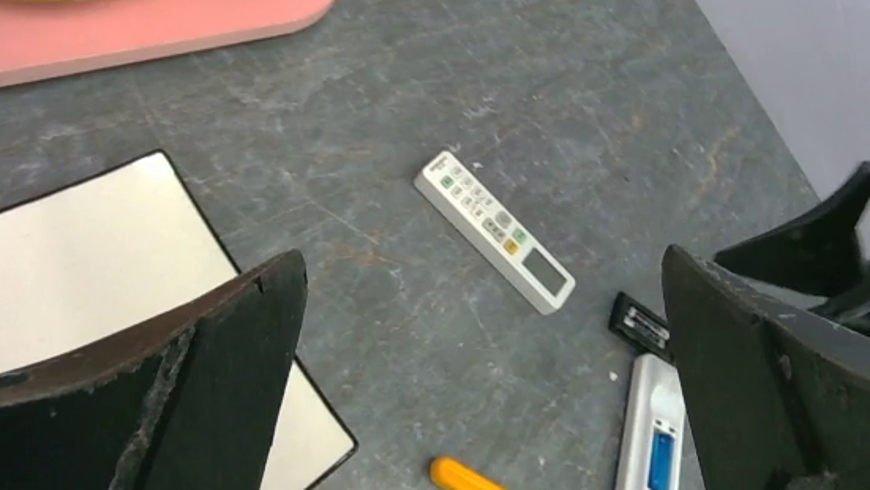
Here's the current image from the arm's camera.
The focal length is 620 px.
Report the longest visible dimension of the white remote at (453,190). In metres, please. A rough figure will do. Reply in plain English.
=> Around 0.15 m, longest side.
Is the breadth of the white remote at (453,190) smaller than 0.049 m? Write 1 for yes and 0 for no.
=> 1
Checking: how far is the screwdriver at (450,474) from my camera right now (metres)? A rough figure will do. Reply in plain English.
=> Roughly 0.38 m.
